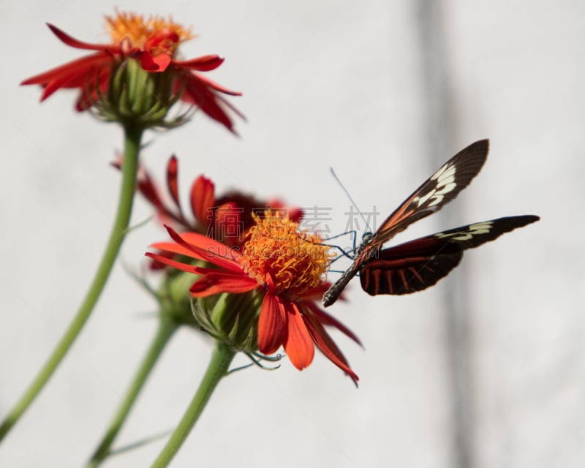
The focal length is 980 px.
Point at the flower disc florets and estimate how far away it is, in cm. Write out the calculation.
Position in the image: (284, 255)
Edges: (251, 227), (319, 284)
Span in pixels = √((319 - 251)² + (284 - 227)²) = 89 px
Physical span ≈ 1.9 cm
Depth = focal length · physical span / span in pixels = 980 · 1.9 / 89 = 20.9 cm
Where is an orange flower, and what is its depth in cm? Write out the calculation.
Position in the image: (150, 58)
Edges: (25, 80), (240, 93)
Span in pixels = √((240 - 25)² + (93 - 80)²) = 215 px
Physical span ≈ 4.7 cm
Depth = focal length · physical span / span in pixels = 980 · 4.7 / 215 = 21.4 cm
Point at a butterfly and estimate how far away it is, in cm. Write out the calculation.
Position in the image: (428, 248)
Edges: (325, 306), (488, 148)
Span in pixels = √((488 - 325)² + (306 - 148)²) = 227 px
Physical span ≈ 4.9 cm
Depth = focal length · physical span / span in pixels = 980 · 4.9 / 227 = 21.2 cm
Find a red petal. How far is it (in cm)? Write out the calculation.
Position in the image: (73, 71)
Edges: (21, 84), (111, 60)
Span in pixels = √((111 - 21)² + (84 - 60)²) = 93 px
Physical span ≈ 2.0 cm
Depth = focal length · physical span / span in pixels = 980 · 2.0 / 93 = 21.1 cm
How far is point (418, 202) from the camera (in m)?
0.209
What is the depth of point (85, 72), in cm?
21.4
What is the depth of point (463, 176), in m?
0.198
